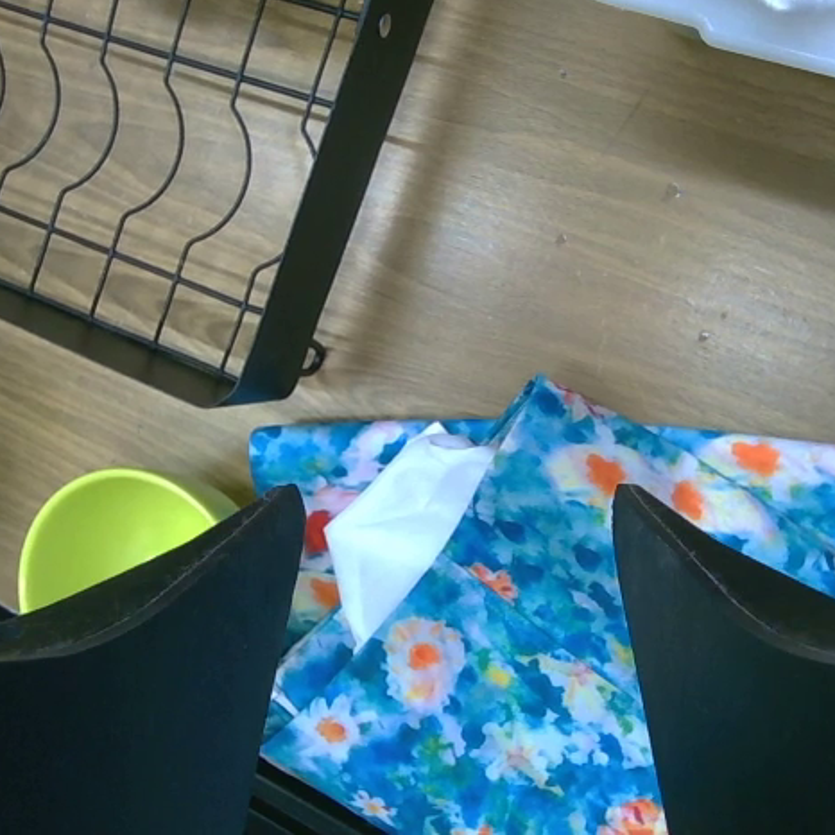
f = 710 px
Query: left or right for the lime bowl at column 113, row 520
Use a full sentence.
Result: With respect to the fingers, the lime bowl at column 113, row 520 is located on the left.
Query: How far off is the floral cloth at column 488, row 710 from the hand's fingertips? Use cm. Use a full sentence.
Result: The floral cloth at column 488, row 710 is located 18.2 cm from the end effector's fingertips.
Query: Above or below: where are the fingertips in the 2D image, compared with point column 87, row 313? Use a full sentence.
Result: In the 2D image, the fingertips are below point column 87, row 313.
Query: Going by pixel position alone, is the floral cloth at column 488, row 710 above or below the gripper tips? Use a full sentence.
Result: The floral cloth at column 488, row 710 appears below the gripper tips in the frame.
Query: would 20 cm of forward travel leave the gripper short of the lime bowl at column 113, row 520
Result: No.
